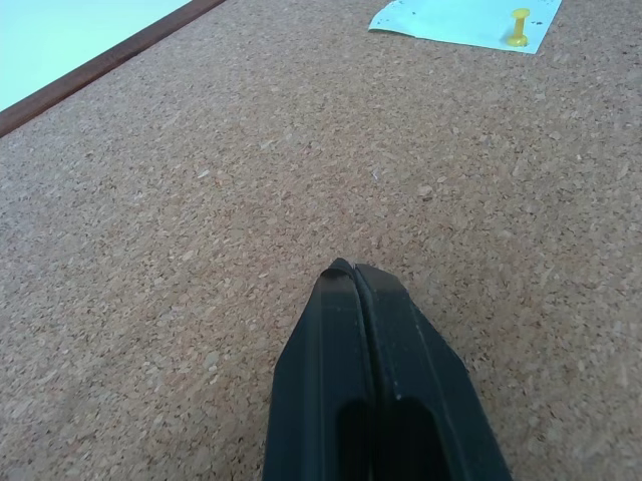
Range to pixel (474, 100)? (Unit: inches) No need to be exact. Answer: That's 6 in.
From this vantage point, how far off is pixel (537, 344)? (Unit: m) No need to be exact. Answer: 0.09 m, roughly.
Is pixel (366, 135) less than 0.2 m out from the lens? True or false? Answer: True
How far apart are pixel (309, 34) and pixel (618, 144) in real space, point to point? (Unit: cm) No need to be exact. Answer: Close to 14 cm.
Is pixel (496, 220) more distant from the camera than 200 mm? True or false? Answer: False
